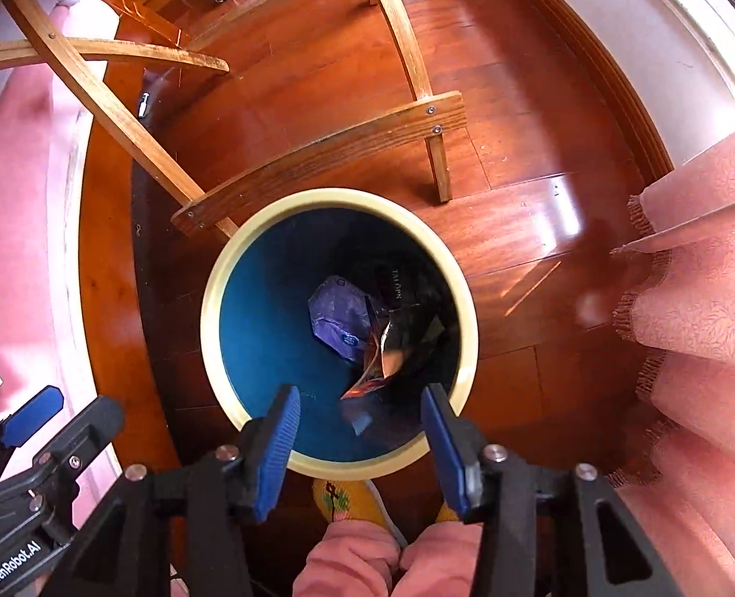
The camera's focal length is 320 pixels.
Question: So how far away from us is pixel <536, 471> in this picture?
Options: 3.5 cm | 6.7 cm
Answer: 6.7 cm

Question: So how far away from us is pixel <388, 224> in this picture?
Options: 17.9 cm | 27.8 cm
Answer: 27.8 cm

Question: So how far away from us is pixel <310, 350> in this picture?
Options: 8.3 cm | 41.9 cm | 24.4 cm | 14.2 cm
Answer: 41.9 cm

